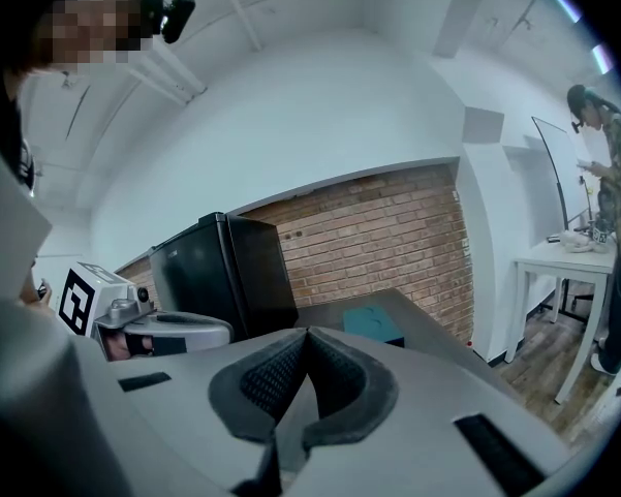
the spot at x=318, y=179 depth from viewpoint: 77.6 cm
the spot at x=178, y=194 distance from viewpoint: 94.7 cm
extra depth of the spot at x=412, y=300 over the spot at x=268, y=237: 20.7 cm
the spot at x=369, y=142 z-depth: 72.6 cm
the spot at x=325, y=263 depth: 91.4 cm
